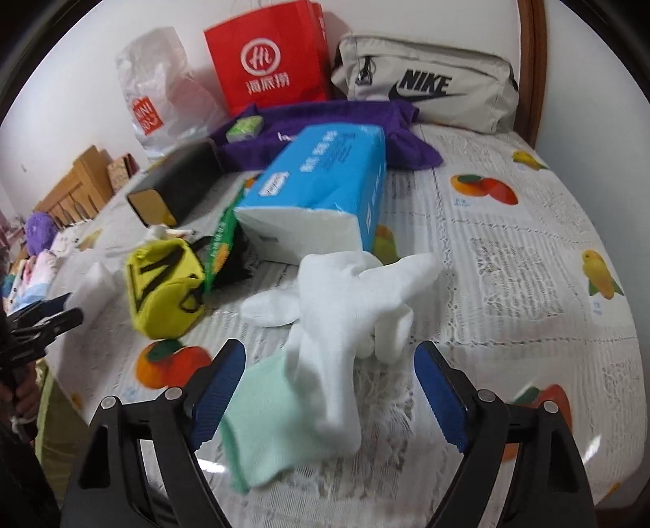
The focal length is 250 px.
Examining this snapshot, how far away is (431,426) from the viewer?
10.8 centimetres

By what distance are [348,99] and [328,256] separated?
427 mm

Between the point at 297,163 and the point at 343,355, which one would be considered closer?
the point at 343,355

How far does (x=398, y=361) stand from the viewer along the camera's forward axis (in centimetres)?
13.5

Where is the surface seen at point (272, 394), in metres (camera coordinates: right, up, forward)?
(-0.033, -0.069, 0.132)

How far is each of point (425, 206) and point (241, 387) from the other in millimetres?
213

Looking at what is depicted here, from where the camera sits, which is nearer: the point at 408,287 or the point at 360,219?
the point at 408,287

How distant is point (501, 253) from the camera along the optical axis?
6.78 inches

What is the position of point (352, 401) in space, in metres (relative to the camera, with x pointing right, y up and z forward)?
(0.010, -0.055, 0.101)

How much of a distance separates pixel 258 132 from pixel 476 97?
0.400 metres

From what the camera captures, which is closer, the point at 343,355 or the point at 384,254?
the point at 343,355

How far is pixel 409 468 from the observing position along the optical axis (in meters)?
0.096

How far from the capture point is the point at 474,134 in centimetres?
33.3

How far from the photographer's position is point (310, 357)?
11.4 centimetres

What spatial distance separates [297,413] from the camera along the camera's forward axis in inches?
4.84

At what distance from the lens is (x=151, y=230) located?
203 millimetres

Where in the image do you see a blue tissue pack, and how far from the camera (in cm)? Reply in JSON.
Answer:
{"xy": [321, 191], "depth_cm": 15.1}

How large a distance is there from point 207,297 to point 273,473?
0.451 feet

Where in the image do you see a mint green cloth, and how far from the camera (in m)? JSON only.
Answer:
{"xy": [260, 418], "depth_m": 0.123}
